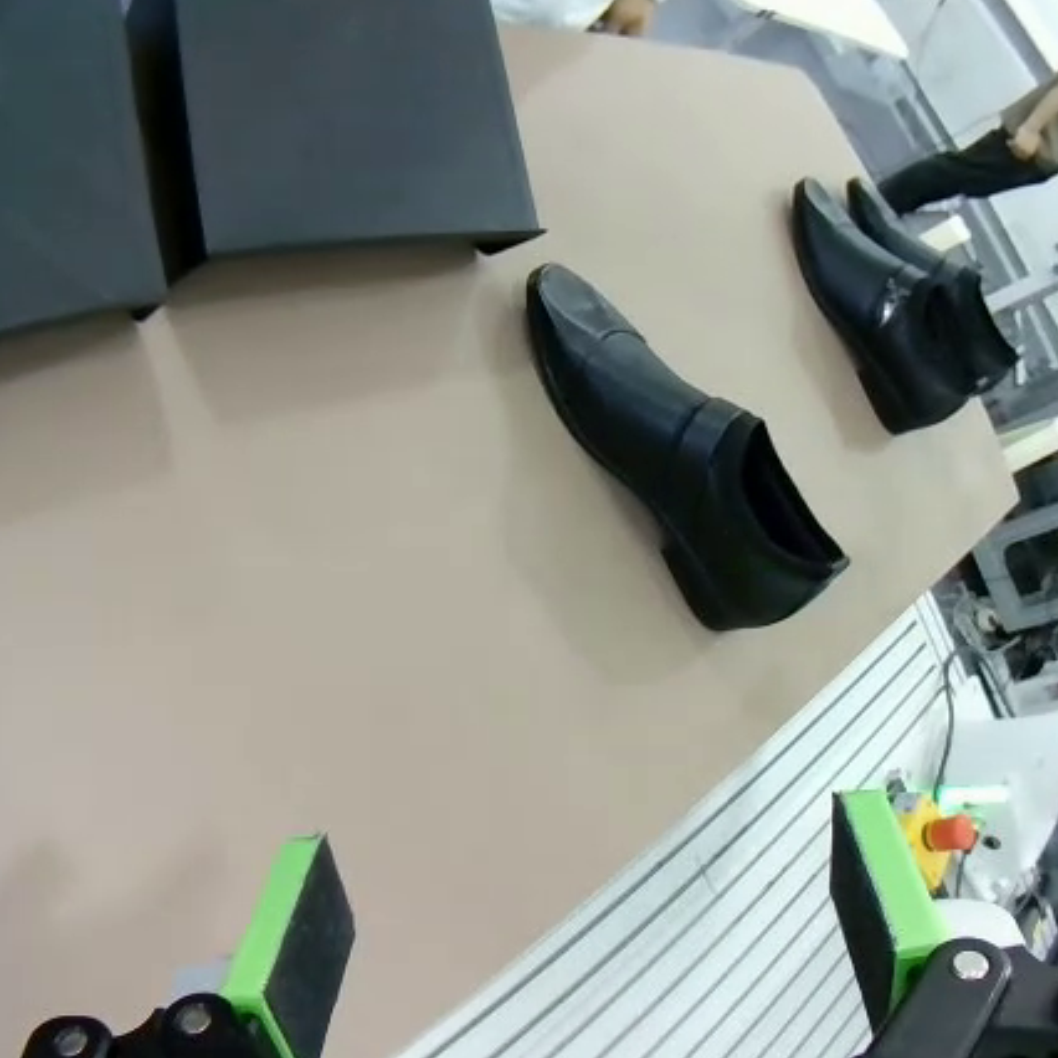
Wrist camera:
The glossy black shoe at pixel <748, 552> is approximately 0.08m in width.
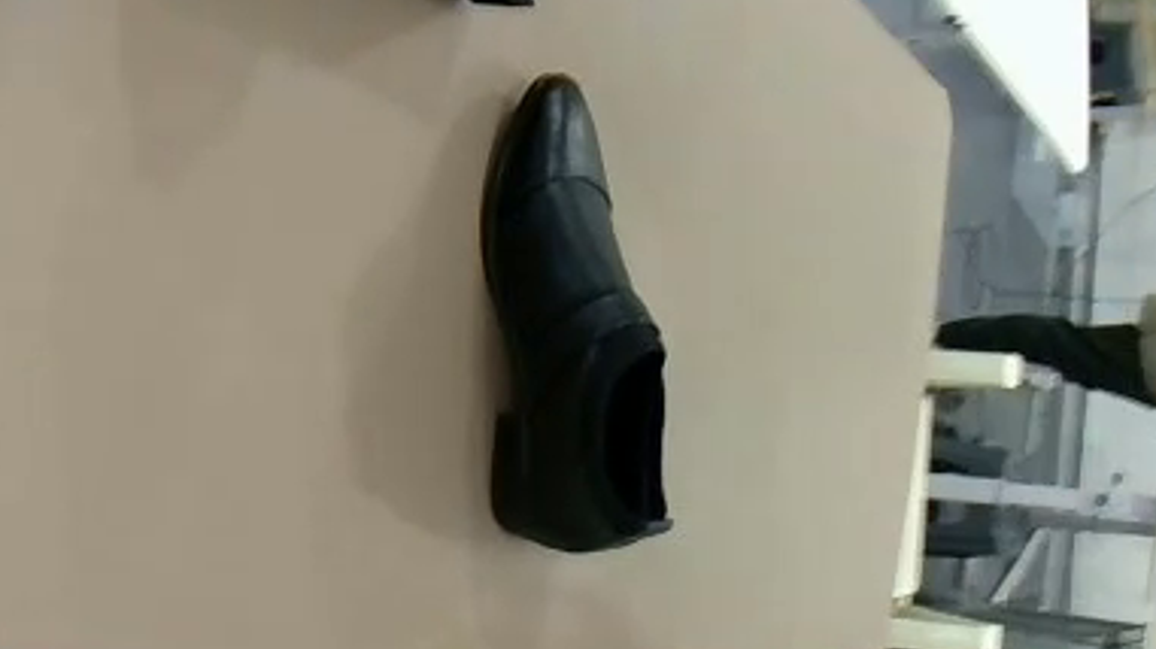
The shoe at pixel <578, 441> is approximately 0.09m in width.
